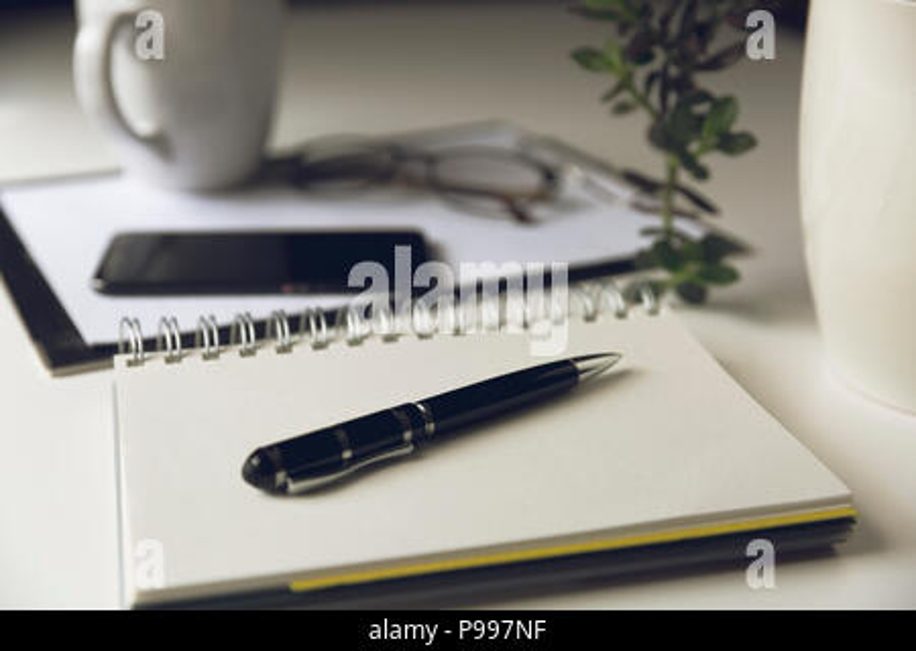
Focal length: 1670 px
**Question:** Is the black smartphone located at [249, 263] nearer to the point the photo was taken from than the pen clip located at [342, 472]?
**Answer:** No.

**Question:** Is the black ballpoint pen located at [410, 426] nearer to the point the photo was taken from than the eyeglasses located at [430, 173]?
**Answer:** Yes.

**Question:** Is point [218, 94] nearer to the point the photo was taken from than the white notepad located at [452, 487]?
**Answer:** No.

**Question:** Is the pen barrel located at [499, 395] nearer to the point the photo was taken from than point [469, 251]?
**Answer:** Yes.

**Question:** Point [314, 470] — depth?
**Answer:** The camera is 52.3 cm from point [314, 470].

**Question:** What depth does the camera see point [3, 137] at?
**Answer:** It's about 91.2 cm away.

